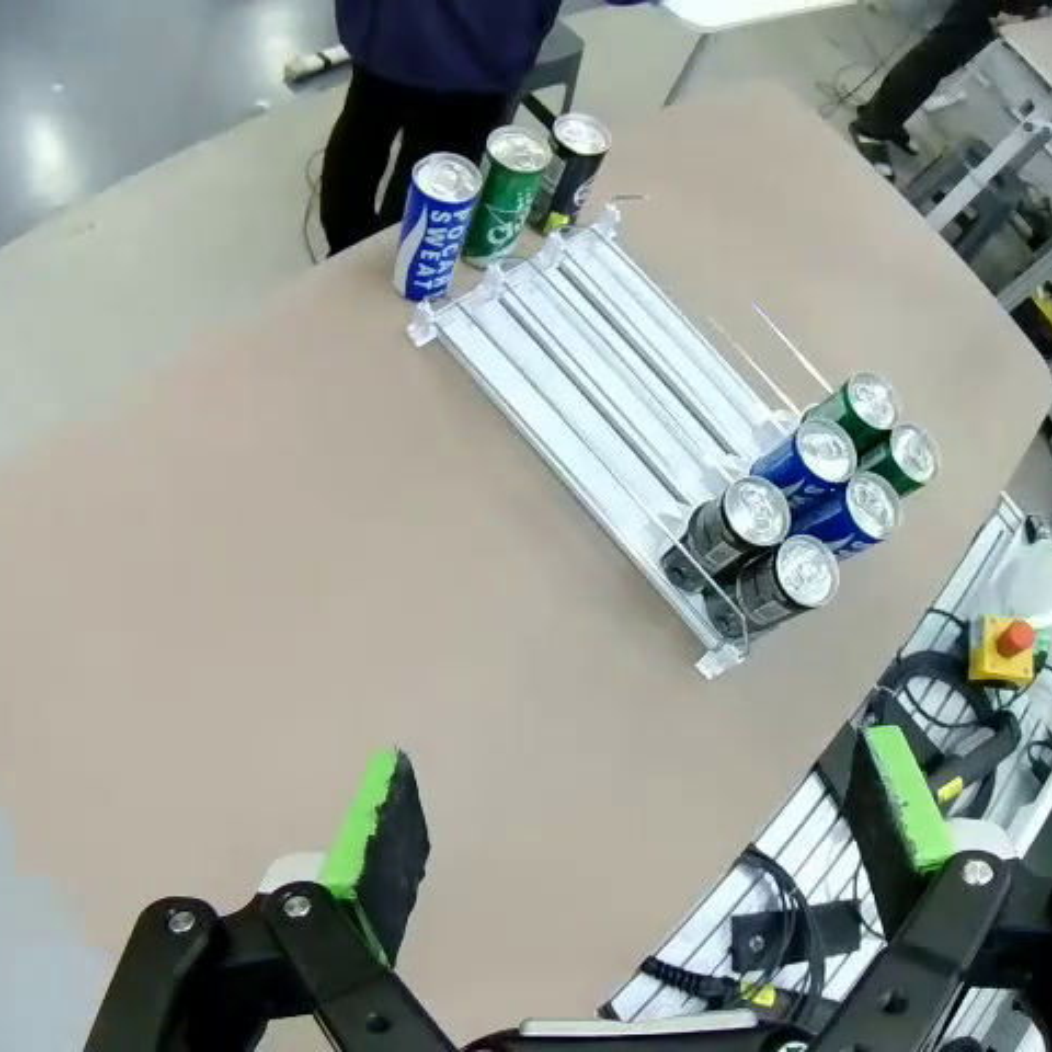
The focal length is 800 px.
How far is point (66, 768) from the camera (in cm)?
45.2
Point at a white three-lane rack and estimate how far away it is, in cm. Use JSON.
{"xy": [632, 406], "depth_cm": 67.8}
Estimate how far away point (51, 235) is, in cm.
146.9
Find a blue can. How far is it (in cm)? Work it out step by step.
Position in the image: (812, 461)
Edge pixels: (788, 439), (831, 491)
Size in pixels = √((831 − 788)² + (491 − 439)²) = 67 px
Physical size ≈ 4.9 cm
Depth = focal length × physical size / size in pixels = 800 × 4.9 / 67 = 58.5 cm
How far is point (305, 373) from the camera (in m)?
0.601
